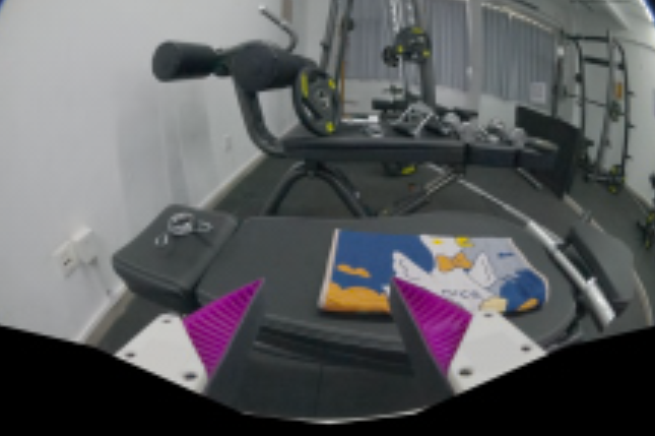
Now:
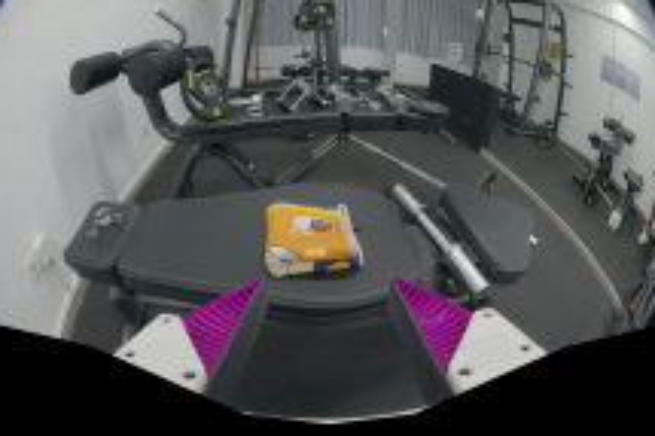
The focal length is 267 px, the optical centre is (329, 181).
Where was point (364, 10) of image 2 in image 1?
[447, 48]
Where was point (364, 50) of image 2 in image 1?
[449, 90]
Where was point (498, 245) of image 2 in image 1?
[618, 278]
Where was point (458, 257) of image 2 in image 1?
[594, 293]
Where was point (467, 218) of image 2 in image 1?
[596, 253]
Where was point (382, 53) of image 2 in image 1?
[466, 94]
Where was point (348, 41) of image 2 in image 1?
[433, 80]
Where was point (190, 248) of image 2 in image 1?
[320, 279]
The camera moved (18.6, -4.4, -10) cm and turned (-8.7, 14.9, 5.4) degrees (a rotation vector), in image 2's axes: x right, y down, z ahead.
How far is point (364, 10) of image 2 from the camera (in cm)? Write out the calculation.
Match in image 1: (447, 48)
Lens distortion: too large to triangulate
Estimated depth ≈ 408.5 cm
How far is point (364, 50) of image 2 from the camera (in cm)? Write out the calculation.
Match in image 1: (449, 90)
Lens distortion: too large to triangulate
Estimated depth ≈ 451.2 cm
